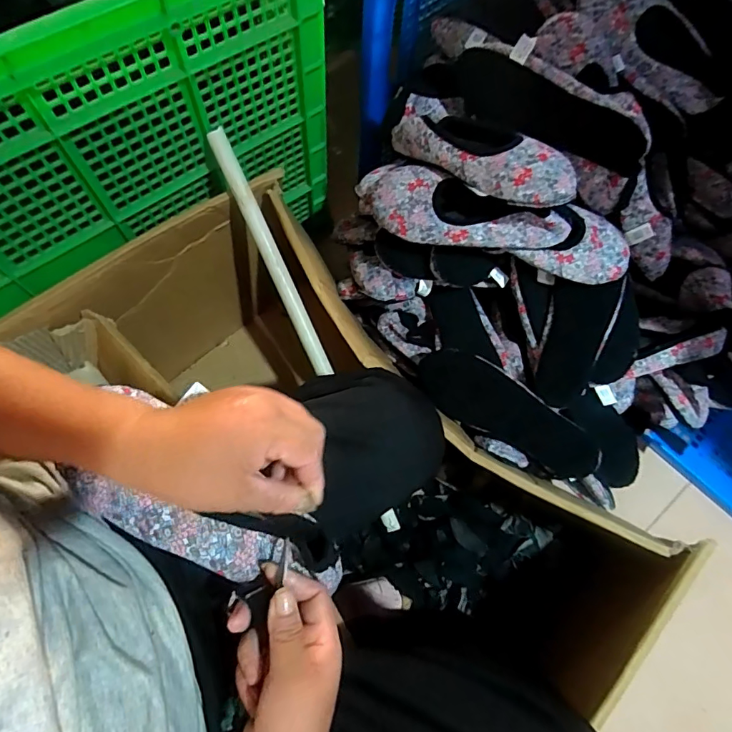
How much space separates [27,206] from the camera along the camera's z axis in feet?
1.782

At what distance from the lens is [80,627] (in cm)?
30.2

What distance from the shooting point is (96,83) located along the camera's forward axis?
48.8 centimetres

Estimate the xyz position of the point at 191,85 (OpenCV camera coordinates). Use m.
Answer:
(-0.202, -0.326, 0.554)

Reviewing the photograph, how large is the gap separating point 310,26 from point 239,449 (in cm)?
57.0

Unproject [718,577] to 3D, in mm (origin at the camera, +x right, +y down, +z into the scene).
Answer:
(573, 344, 775)

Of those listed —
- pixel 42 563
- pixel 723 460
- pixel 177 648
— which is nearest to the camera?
pixel 42 563

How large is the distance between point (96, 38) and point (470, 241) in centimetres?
45.5

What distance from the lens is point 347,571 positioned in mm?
756

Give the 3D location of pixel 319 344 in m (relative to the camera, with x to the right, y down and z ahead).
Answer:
(-0.065, -0.030, 0.672)

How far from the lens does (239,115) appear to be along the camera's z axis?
0.642 metres

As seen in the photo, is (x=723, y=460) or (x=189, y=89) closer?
(x=189, y=89)

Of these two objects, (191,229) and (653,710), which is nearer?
(191,229)

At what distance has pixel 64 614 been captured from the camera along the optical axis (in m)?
0.300

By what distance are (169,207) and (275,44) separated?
255 millimetres

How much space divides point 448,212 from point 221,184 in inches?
13.09

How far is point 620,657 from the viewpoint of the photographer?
1.567 ft

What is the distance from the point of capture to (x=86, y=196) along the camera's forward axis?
579mm

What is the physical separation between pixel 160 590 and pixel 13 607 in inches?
4.92

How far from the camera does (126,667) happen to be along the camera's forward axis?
29.8 centimetres

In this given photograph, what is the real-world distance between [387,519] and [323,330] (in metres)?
0.309

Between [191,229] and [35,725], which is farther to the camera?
[191,229]

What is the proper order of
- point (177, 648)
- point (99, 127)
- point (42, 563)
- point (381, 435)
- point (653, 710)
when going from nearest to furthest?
point (42, 563)
point (177, 648)
point (381, 435)
point (99, 127)
point (653, 710)
